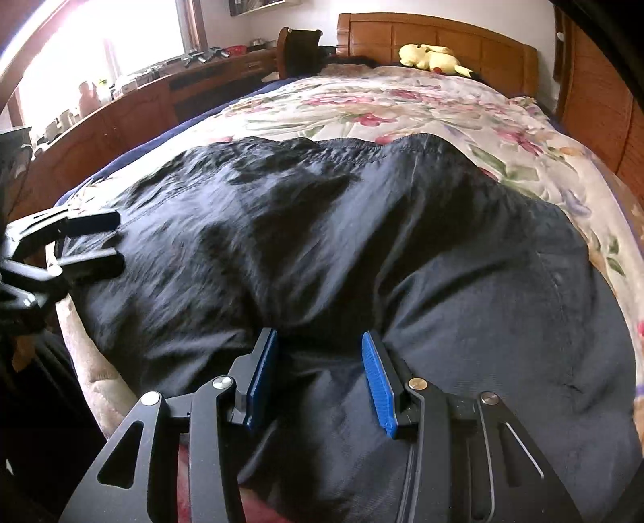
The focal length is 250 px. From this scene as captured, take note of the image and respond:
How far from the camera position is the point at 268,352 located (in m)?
0.095

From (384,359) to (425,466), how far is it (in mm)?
51

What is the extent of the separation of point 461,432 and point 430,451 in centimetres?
2.0

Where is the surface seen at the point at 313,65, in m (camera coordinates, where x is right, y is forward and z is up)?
(-0.057, 1.163, 1.350)

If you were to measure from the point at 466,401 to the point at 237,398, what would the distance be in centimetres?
7.5

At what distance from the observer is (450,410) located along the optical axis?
6.3 centimetres

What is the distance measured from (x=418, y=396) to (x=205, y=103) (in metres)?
1.629

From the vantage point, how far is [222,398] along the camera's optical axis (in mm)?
68

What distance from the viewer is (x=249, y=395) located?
0.231 feet

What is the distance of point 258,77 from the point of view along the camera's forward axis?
1.309 metres

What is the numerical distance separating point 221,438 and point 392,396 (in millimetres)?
54

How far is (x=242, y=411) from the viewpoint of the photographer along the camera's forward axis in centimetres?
6.6

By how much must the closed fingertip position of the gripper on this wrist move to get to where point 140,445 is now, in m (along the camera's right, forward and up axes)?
(-0.050, -0.088, -0.009)

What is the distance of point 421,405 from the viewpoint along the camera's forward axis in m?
0.065

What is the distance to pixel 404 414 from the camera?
66 mm

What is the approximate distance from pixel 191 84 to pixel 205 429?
1.577 metres

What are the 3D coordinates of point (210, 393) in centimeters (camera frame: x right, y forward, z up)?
(-3.6, 6.7, -3.7)

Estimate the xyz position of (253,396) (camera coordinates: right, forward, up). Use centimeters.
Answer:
(-2.2, 7.1, -3.8)

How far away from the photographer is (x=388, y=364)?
0.089 metres
